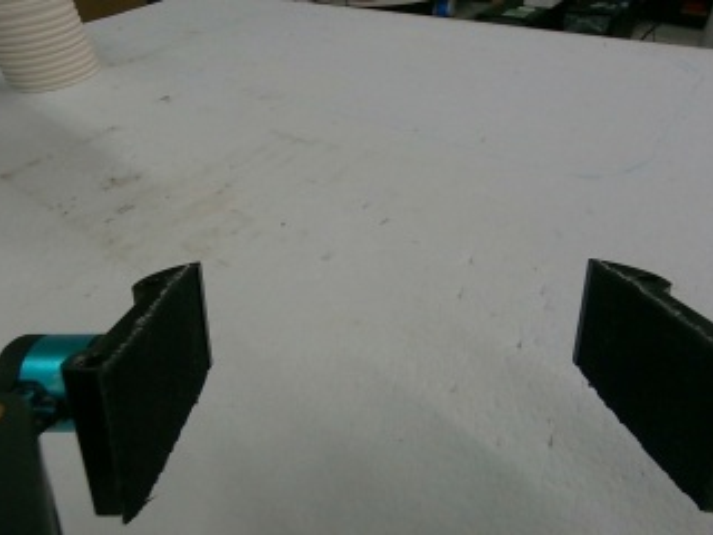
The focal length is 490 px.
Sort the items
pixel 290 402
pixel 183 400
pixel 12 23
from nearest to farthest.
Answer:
1. pixel 183 400
2. pixel 290 402
3. pixel 12 23

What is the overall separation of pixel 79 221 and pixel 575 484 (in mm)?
227

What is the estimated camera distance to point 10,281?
196 millimetres

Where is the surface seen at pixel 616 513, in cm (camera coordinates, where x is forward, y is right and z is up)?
(11.7, 6.2, -5.9)

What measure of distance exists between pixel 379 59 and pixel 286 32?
123 mm

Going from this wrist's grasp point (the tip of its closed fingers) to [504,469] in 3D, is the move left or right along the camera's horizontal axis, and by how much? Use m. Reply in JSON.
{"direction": "right", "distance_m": 0.033}

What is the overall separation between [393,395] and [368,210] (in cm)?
9.7

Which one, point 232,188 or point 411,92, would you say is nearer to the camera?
point 232,188

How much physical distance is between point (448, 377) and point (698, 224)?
0.13m

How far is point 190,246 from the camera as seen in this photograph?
206 millimetres

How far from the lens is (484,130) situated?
267 millimetres

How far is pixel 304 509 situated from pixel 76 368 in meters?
0.08

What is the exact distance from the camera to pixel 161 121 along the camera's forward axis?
0.31 meters

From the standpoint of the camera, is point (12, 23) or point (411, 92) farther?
point (12, 23)

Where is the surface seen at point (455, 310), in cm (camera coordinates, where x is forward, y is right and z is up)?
(16.9, 3.4, -1.5)

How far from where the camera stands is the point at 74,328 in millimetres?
173

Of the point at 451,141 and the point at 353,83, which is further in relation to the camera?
the point at 353,83

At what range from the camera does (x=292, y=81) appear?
0.34 m

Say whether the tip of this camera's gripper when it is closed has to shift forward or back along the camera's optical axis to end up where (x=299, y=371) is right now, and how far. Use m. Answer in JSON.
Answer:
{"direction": "forward", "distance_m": 0.041}

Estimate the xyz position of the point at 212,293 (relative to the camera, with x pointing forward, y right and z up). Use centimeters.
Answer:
(18.3, -5.5, -1.0)

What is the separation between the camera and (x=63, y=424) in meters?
0.07

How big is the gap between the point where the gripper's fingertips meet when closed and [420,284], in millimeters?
69

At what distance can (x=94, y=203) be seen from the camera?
23.8 cm

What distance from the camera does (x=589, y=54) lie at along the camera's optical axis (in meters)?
0.34

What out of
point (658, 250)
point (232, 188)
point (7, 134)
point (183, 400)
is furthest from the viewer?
point (7, 134)

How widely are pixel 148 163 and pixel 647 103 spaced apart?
0.28m

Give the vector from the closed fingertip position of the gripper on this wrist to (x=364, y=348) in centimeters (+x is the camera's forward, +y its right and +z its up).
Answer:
(4.6, -0.3, -2.0)
